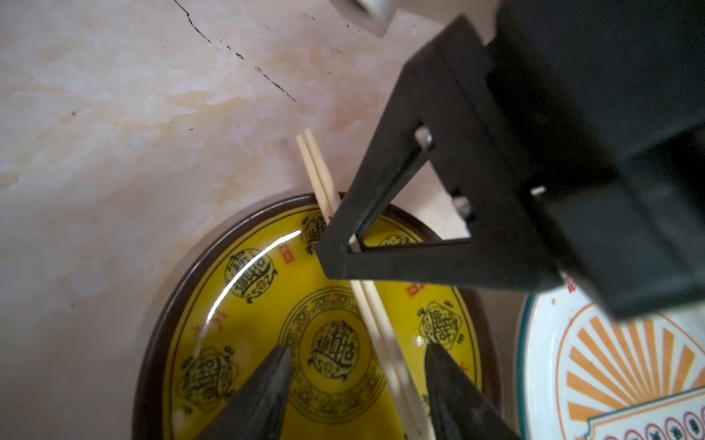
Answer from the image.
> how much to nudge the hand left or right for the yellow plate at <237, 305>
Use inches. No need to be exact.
2 to the left
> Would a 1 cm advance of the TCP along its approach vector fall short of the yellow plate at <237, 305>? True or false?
True.
